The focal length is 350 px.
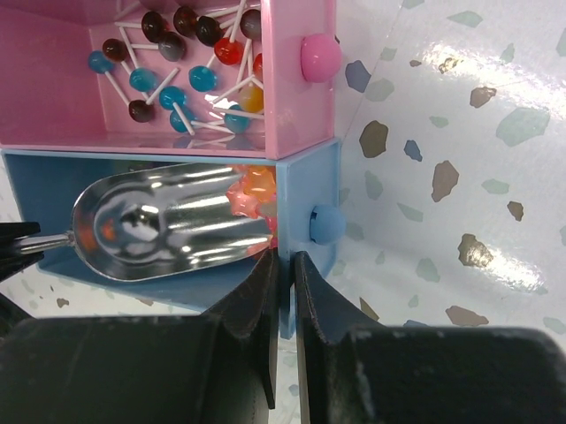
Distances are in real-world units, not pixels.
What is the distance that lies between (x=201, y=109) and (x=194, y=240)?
0.263 feet

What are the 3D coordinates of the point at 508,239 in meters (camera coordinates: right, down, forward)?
(0.108, 0.011, 0.170)

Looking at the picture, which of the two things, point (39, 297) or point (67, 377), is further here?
point (39, 297)

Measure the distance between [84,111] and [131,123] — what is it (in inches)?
1.20

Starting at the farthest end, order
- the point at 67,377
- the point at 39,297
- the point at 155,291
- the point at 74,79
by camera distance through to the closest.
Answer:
the point at 39,297 → the point at 74,79 → the point at 155,291 → the point at 67,377

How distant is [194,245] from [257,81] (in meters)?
0.10

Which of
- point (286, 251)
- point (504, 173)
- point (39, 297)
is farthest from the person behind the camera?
point (39, 297)

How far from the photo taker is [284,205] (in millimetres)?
134

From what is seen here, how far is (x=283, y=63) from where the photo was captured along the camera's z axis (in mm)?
129

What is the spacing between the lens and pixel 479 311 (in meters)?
0.18

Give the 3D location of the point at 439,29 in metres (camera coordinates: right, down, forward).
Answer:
(0.068, -0.085, 0.156)

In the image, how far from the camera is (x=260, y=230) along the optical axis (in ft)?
0.61

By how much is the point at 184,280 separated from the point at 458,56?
179mm

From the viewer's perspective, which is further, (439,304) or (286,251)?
(439,304)

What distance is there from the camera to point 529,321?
0.18 metres

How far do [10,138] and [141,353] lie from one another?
0.23 metres

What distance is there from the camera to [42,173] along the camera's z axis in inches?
7.86

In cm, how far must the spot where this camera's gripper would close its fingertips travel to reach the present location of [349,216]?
6.3

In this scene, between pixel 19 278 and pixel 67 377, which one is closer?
pixel 67 377

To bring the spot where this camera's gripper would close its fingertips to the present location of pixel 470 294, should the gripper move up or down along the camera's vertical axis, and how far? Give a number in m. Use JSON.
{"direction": "down", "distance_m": 0.023}

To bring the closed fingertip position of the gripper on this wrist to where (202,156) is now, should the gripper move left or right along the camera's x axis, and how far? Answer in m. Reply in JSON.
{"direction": "left", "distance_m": 0.034}

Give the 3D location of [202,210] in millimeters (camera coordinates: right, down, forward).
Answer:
(-47, -4, 190)

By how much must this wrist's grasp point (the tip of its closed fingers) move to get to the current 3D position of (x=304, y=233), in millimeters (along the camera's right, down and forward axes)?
(8, -11, 6)

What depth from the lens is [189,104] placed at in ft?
0.69

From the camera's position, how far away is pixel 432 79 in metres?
0.16

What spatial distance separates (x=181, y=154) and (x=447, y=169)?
0.13 meters

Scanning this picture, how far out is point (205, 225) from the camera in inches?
7.49
